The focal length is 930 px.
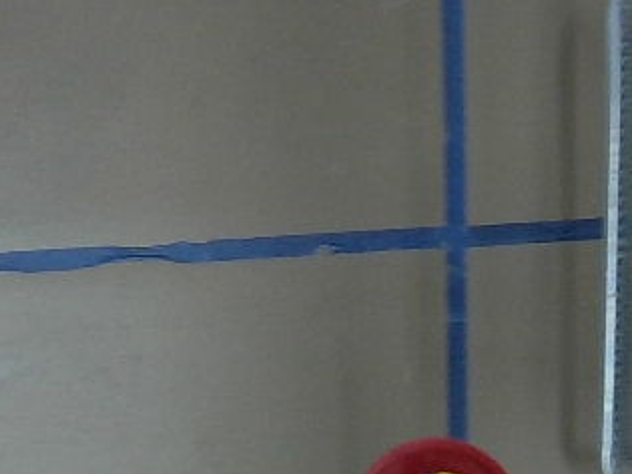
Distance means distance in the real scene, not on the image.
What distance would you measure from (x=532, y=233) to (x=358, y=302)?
87 millimetres

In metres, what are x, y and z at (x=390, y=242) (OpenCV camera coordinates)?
(0.034, 0.002, 0.429)

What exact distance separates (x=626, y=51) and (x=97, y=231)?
0.819ft

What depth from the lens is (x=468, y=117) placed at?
41.9cm

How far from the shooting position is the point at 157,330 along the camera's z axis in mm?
434

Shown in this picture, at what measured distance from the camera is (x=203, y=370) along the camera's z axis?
438 mm

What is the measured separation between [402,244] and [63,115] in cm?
16.1

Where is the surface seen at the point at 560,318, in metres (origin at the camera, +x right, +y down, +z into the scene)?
(0.116, 0.038, 0.437)

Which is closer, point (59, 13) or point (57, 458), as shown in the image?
point (59, 13)

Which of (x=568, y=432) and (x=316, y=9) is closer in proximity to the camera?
(x=316, y=9)

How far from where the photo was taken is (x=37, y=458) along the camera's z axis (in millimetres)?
444

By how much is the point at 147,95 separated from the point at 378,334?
0.494ft

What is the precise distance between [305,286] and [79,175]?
0.11 meters

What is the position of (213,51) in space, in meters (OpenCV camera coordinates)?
(-0.044, -0.081, 0.412)

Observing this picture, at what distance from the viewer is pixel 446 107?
16.47 inches

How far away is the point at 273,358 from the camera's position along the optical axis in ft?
1.44

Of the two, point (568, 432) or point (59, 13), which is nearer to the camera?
point (59, 13)

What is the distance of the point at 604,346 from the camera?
437mm

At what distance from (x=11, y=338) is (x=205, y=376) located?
90 mm

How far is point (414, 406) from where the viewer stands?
0.44m

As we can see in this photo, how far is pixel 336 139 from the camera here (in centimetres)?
42.0
